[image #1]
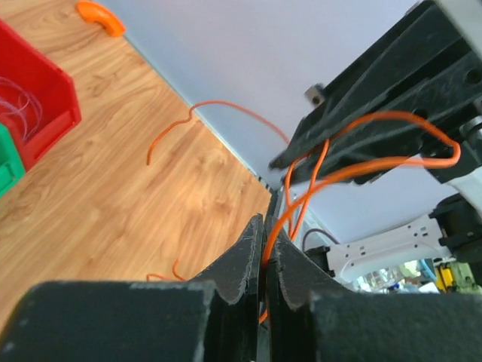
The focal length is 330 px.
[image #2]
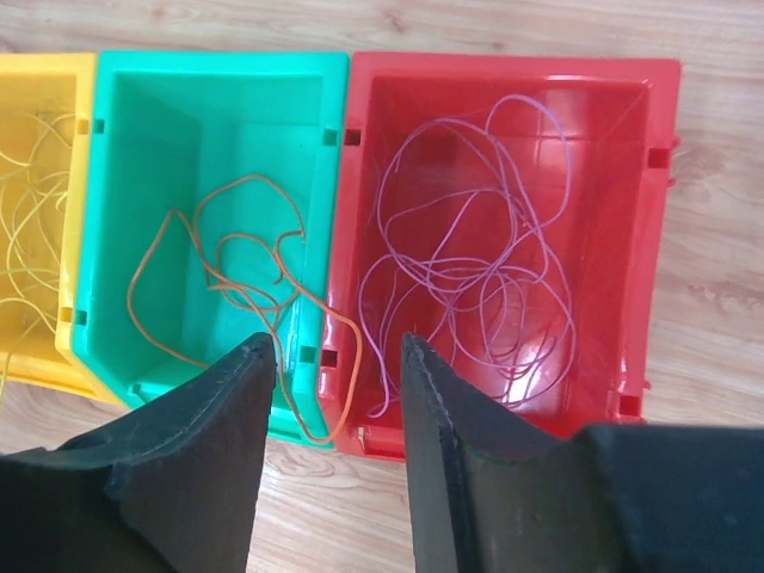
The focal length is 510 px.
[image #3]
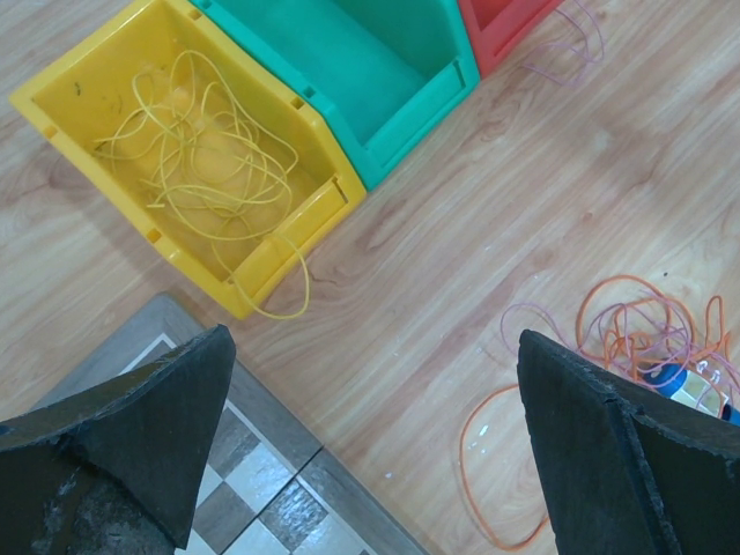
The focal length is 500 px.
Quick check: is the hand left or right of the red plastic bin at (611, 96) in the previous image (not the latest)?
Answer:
left
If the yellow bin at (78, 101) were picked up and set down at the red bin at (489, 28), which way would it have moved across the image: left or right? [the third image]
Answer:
right
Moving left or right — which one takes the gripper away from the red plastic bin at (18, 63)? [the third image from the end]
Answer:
right
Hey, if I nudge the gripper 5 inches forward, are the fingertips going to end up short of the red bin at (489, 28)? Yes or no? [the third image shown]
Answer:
Yes.
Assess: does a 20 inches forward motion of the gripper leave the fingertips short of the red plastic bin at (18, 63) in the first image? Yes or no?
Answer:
No.
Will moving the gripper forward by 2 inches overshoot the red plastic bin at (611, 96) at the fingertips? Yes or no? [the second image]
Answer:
No.
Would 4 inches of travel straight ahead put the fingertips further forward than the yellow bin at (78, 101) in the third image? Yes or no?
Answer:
No.
